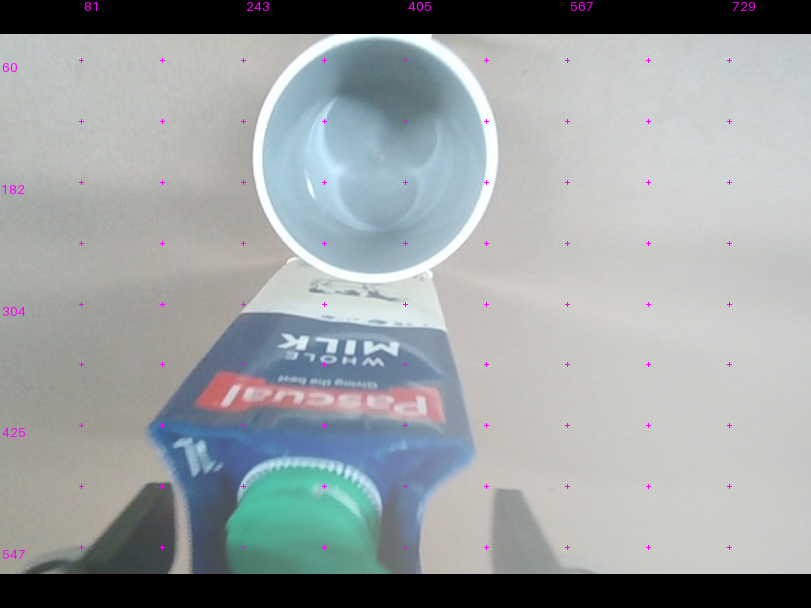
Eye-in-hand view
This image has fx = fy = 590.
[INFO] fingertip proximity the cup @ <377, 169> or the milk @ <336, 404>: milk
